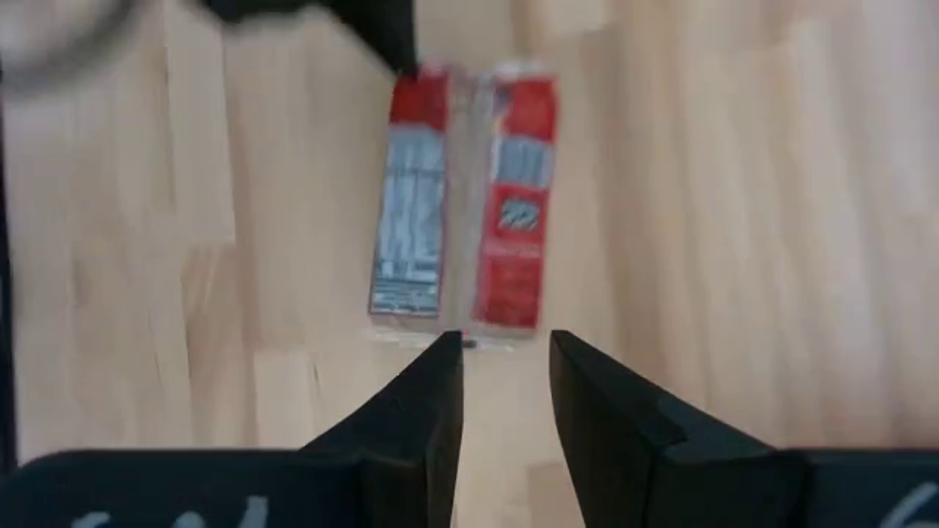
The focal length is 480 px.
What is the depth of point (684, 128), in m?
0.291
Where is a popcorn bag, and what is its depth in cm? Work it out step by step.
Pixel: (458, 269)
Opposite edges: (383, 195), (547, 211)
Size in pixels = √((547 - 383)² + (211 - 195)²) = 165 px
True size ≈ 9.8 cm
Depth = focal length × true size / size in pixels = 480 × 9.8 / 165 = 28.5 cm
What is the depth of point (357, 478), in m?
0.035
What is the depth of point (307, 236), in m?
0.329
